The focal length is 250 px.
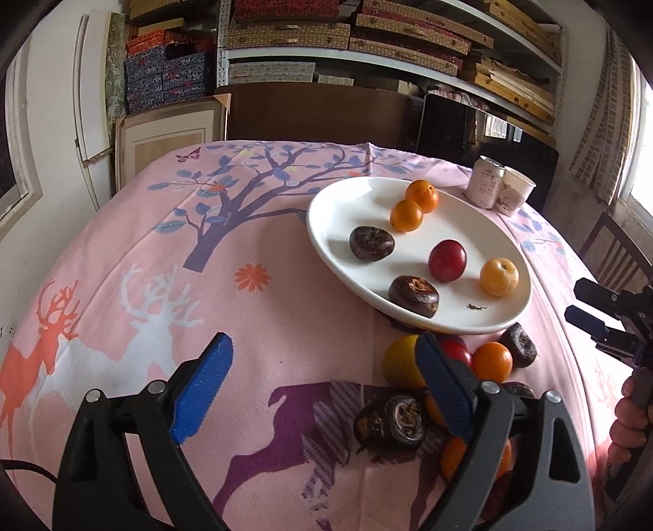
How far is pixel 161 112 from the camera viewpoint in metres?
0.818

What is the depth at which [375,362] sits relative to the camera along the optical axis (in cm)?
16.7

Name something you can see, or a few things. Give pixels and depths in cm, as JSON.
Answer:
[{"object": "red plum", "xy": [447, 260], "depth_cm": 20.7}, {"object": "white plate", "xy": [416, 322], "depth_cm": 15.4}, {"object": "yellow fruit", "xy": [498, 277], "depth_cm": 19.7}]

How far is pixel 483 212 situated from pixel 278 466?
472 mm

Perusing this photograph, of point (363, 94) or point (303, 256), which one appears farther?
point (363, 94)

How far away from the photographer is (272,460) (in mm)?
112

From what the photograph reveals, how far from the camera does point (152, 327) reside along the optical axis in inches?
6.36

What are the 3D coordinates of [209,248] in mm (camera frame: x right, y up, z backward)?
(-116, 21, -236)

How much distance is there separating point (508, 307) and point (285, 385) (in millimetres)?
205

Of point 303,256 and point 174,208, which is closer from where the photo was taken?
point 303,256

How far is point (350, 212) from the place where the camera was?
0.952ft

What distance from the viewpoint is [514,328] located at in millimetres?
170

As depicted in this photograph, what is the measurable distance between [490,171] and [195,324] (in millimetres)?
481

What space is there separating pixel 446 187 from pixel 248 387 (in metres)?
0.463

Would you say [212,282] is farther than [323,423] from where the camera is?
Yes

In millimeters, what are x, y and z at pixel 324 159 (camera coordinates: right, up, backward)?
(2, 207, -445)

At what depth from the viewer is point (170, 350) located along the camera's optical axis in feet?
0.501

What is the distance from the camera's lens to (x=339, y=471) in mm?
110
